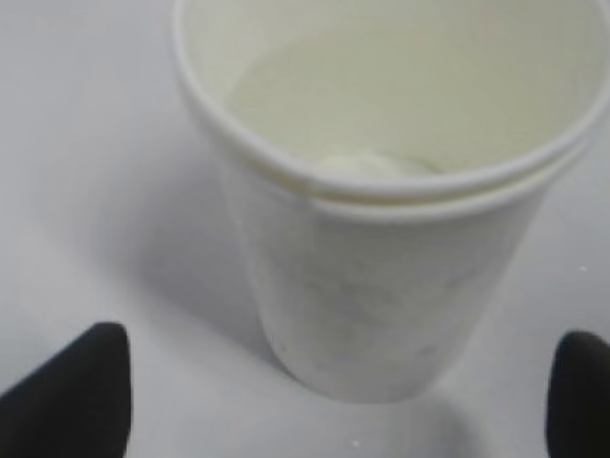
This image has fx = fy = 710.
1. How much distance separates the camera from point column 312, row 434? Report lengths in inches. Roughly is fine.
6 inches
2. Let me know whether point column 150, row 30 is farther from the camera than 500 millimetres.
No
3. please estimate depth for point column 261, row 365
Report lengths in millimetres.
161 millimetres
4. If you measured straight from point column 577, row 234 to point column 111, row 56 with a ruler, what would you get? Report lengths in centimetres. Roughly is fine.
15 centimetres
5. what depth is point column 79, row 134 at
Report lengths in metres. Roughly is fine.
0.21 metres
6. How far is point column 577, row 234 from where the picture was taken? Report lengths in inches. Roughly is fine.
7 inches
